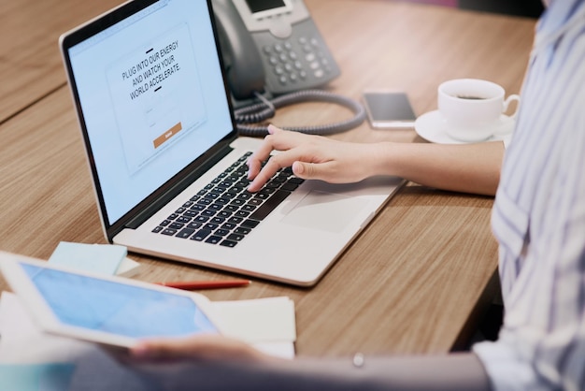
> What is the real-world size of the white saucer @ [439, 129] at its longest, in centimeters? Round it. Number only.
15
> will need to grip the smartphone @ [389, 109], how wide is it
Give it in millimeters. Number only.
65
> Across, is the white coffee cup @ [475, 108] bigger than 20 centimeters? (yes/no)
No
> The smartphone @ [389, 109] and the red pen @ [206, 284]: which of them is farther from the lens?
smartphone
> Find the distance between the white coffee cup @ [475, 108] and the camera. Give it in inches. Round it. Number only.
70
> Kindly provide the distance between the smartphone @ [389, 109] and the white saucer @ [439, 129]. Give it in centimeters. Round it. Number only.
12
